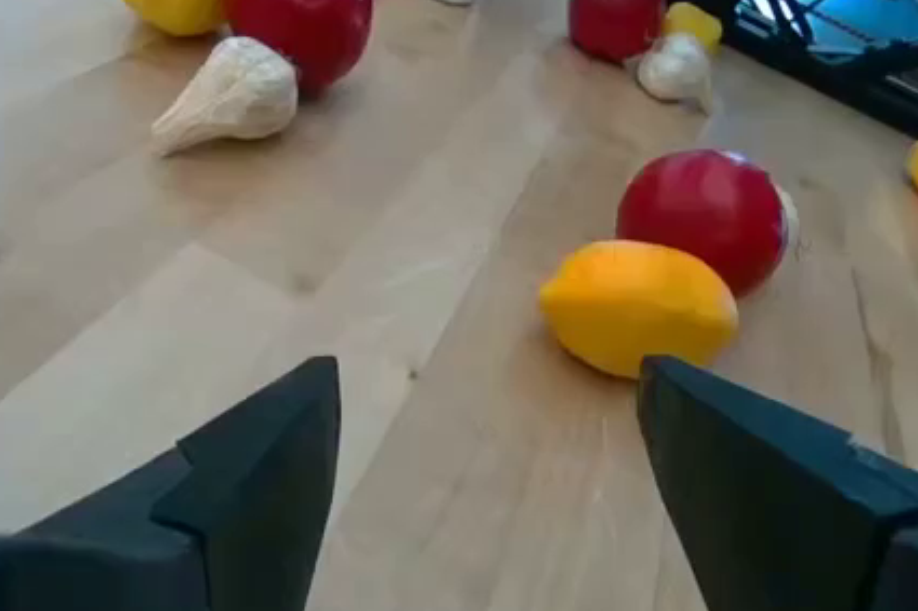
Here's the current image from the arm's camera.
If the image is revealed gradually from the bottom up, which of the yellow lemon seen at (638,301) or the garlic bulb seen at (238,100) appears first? The yellow lemon
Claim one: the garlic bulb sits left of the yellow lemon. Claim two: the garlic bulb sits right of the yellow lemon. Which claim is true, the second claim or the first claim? The first claim
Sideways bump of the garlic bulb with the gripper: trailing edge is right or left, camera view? Right
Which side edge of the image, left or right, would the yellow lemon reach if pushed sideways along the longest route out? Left
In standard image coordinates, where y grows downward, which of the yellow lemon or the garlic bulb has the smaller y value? The garlic bulb
